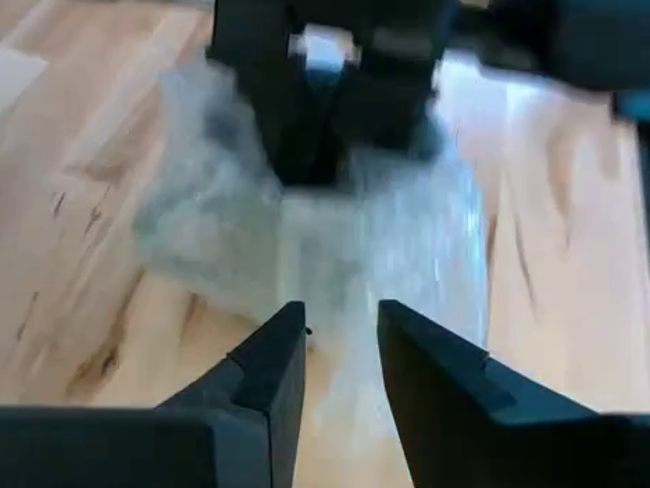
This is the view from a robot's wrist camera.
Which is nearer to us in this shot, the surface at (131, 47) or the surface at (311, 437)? The surface at (311, 437)
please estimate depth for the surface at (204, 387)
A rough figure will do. 6 centimeters
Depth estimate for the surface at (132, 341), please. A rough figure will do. 21 centimeters
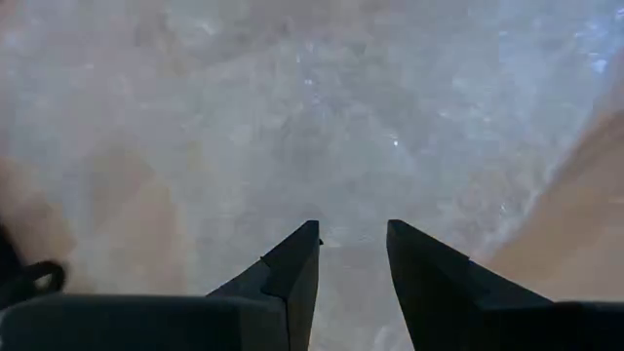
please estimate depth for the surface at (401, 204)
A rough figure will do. 16 centimeters
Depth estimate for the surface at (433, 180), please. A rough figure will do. 16 centimeters
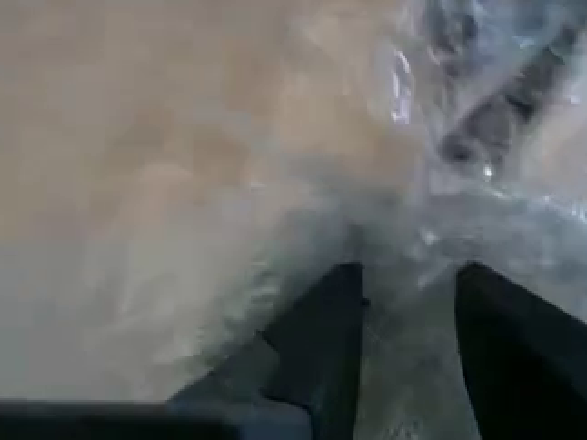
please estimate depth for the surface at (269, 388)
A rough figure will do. 6 centimeters
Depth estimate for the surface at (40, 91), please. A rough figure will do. 24 centimeters
